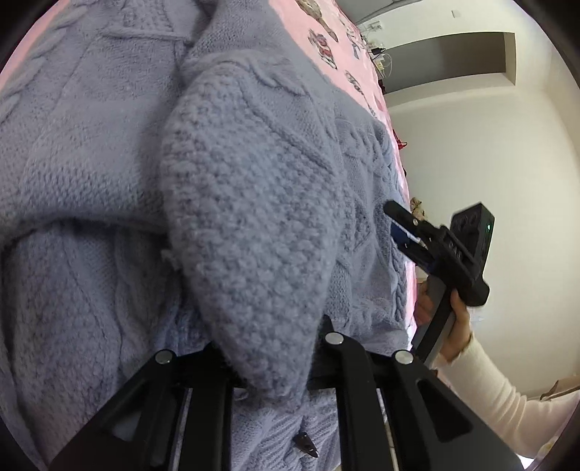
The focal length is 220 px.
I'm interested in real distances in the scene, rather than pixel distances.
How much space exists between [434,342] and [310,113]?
0.28m

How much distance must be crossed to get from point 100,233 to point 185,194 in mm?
43

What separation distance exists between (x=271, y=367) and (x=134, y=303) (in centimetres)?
5.9

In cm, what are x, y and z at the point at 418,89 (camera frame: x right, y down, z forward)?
(160.0, -188.0, 185.8)

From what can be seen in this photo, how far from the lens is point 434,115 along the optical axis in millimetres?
1825

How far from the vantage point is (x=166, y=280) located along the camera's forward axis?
82mm

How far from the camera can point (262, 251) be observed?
0.07 metres

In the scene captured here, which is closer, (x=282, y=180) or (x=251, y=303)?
(x=251, y=303)

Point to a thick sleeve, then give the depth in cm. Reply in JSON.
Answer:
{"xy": [253, 217], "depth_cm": 7.5}

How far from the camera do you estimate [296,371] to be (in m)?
0.07

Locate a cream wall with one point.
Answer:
(489,145)

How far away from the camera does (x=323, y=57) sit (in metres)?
0.30

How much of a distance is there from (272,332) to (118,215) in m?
0.07

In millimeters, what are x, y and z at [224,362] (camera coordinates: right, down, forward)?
(-23, 44, 71)

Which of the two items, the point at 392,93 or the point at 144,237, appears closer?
the point at 144,237

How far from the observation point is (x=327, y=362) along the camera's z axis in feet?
0.25

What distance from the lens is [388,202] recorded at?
0.22 meters

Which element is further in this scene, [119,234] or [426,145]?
[426,145]

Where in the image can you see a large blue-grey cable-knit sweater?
(108, 181)

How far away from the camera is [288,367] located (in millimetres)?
65
